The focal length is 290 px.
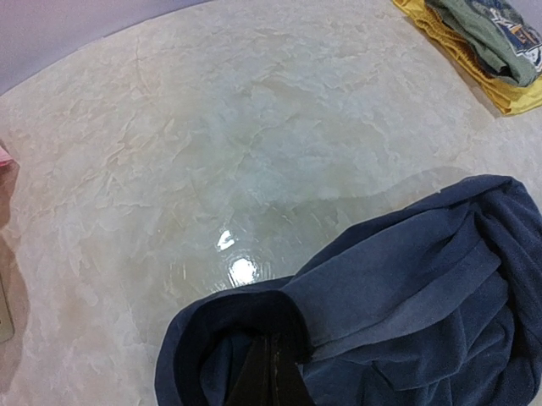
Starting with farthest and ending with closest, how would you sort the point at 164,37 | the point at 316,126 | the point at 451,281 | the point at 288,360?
the point at 164,37 > the point at 316,126 > the point at 451,281 > the point at 288,360

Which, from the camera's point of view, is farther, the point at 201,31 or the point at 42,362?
the point at 201,31

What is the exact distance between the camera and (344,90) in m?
0.29

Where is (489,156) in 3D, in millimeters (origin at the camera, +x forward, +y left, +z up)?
(274, -265, 50)

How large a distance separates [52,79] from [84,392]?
1.228 ft

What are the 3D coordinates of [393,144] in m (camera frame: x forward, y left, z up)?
(0.269, -0.125, 0.055)

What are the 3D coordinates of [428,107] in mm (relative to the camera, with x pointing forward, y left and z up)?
(292, -188, 107)

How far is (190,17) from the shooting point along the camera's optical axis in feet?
1.10

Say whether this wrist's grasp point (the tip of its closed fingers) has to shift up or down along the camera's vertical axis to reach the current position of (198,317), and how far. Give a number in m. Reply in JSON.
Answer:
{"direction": "down", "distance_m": 0.026}

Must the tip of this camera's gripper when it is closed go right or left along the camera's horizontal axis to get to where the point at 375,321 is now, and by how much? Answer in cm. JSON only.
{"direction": "right", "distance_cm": 7.1}

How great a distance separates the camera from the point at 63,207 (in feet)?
0.75

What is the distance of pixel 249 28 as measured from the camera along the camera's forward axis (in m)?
0.33

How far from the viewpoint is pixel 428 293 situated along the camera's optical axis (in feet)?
0.61

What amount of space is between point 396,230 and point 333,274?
0.199 feet

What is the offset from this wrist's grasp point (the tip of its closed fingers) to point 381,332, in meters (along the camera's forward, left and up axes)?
(0.078, -0.076, -0.038)

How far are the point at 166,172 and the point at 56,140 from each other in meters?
0.15

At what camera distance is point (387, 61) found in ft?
1.04

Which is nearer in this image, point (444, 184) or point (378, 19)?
point (444, 184)

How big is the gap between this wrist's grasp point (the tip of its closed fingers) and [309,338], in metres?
0.08

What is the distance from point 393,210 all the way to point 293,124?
123 millimetres

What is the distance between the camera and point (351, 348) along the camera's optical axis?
16.8cm

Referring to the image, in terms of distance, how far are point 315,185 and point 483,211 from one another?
162 mm

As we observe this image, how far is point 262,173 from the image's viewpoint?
250mm

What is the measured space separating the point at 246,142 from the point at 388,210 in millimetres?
142

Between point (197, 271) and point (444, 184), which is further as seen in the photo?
point (444, 184)

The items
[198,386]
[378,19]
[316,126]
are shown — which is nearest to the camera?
[198,386]

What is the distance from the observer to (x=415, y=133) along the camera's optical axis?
27.6 cm
